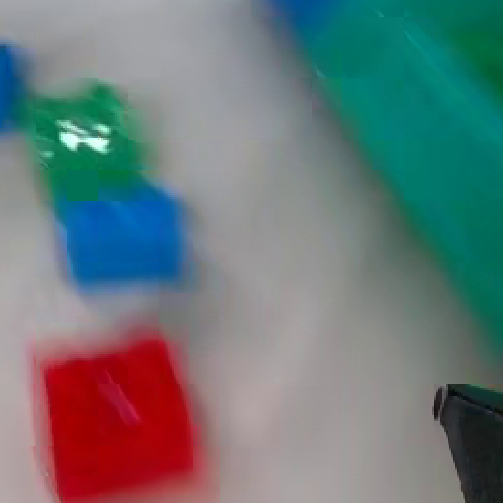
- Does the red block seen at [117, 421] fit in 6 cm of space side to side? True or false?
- true
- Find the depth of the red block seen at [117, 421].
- about 16 cm
